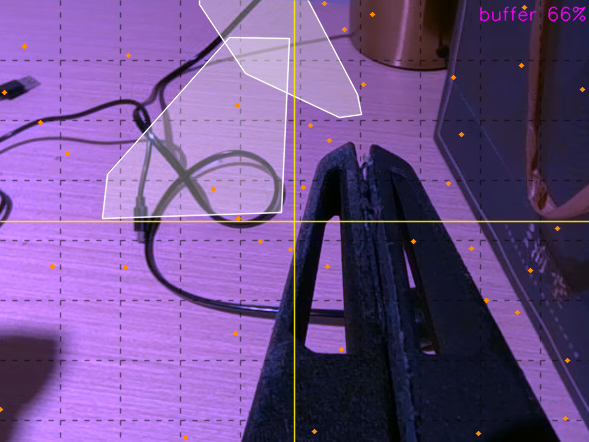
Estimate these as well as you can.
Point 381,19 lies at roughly five hundred thirty-seven millimetres from the camera.
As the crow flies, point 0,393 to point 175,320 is ninety-eight millimetres.
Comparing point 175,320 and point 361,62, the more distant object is point 361,62.
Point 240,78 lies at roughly five hundred forty-five millimetres from the camera.
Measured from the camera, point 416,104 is five hundred twenty-one millimetres away.
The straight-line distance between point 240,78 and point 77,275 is two hundred forty-one millimetres.
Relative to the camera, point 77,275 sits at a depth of three hundred ninety millimetres.
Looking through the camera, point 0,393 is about three hundred thirty-three millimetres away.
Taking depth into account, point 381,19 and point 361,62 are forty-five millimetres apart.
